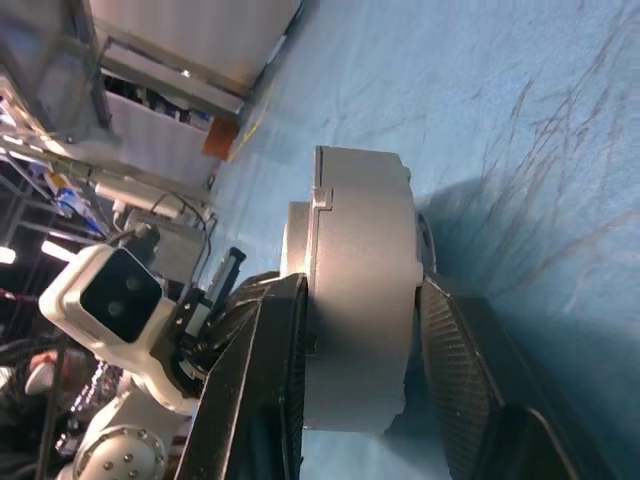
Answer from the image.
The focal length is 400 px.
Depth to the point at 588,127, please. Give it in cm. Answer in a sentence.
In camera coordinates, the point at 588,127 has a depth of 11cm.
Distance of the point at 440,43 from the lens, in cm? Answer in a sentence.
The camera is separated from the point at 440,43 by 20cm.
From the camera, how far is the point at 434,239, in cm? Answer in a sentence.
Seen from the camera, the point at 434,239 lies at a depth of 15cm.
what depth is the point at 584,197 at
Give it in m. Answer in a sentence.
The point at 584,197 appears at a camera distance of 0.10m.
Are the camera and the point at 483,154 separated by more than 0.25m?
no
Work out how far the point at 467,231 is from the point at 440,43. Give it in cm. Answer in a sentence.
The distance of the point at 467,231 from the point at 440,43 is about 11cm.
